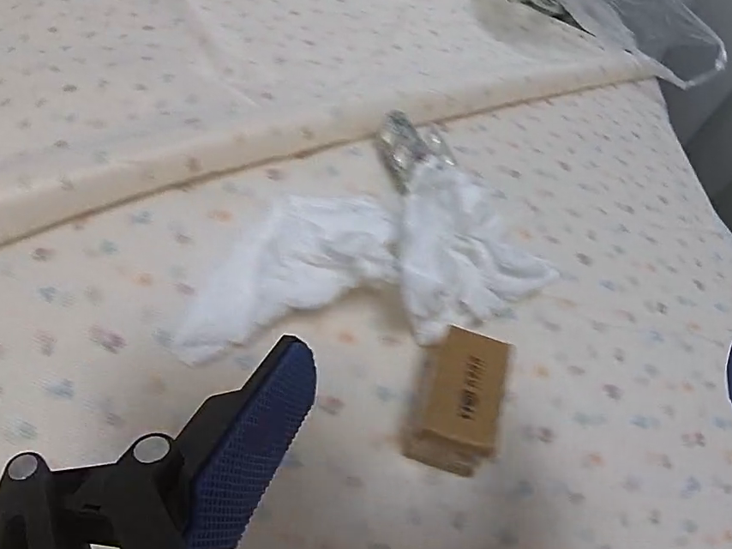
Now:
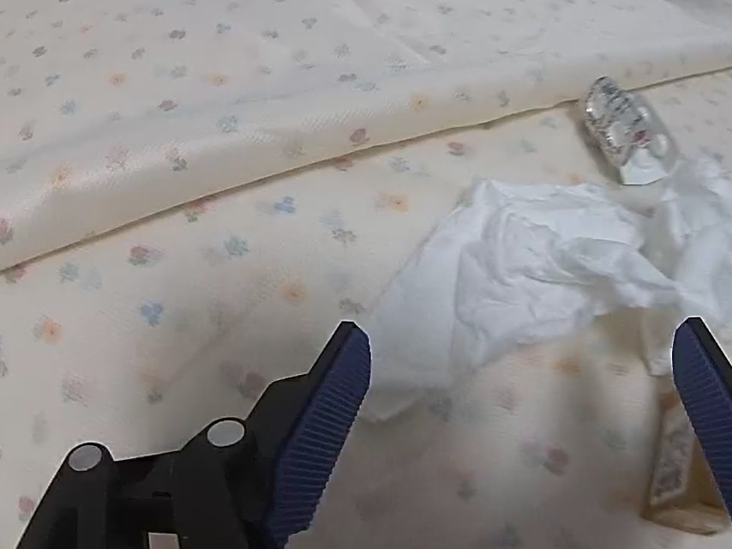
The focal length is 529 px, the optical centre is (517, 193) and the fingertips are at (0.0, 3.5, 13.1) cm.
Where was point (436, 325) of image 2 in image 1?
[238, 298]
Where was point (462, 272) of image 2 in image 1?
[259, 260]
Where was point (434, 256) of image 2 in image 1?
[242, 250]
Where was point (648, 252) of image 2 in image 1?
[396, 242]
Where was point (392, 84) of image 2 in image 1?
[220, 125]
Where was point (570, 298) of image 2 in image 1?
[330, 275]
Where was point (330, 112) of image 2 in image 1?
[172, 148]
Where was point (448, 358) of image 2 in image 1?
[245, 320]
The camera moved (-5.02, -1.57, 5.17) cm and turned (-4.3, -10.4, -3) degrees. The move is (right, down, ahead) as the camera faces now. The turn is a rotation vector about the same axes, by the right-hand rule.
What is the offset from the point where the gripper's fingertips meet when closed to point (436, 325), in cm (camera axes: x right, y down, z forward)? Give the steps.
Same point in image 1: (238, 298)
Lens distortion: too large to triangulate
Depth by eye ≈ 14.3 cm
Right of the camera ≈ -2.3 cm
Down from the camera ≈ 3.7 cm
From the fingertips = (right, down, depth) - fingertips = (-2.3, 3.7, 14.3) - (0.0, 3.5, 13.1) = (-2.3, 0.2, 1.2) cm
Would the fingertips close on that exact spot? maybe
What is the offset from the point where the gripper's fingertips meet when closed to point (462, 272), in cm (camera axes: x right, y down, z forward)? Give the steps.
Same point in image 1: (259, 260)
Lens distortion: too large to triangulate
Depth by eye ≈ 14.9 cm
Right of the camera = (x - centre x) * depth / focal length = (462 - 517) * 14.9 / 529 = -1.5 cm
Down from the camera = (y - centre y) * depth / focal length = (272 - 193) * 14.9 / 529 = 2.2 cm
From the fingertips = (right, down, depth) - fingertips = (-1.5, 2.2, 14.9) - (0.0, 3.5, 13.1) = (-1.5, -1.3, 1.8) cm
Would the fingertips close on that exact spot? no
